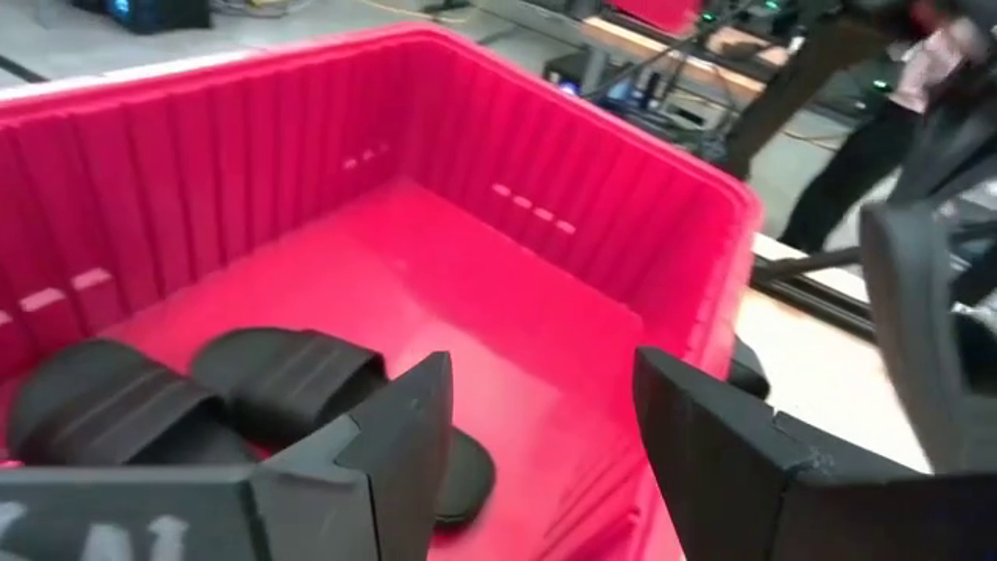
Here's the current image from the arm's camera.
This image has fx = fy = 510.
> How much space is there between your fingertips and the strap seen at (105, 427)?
34.3cm
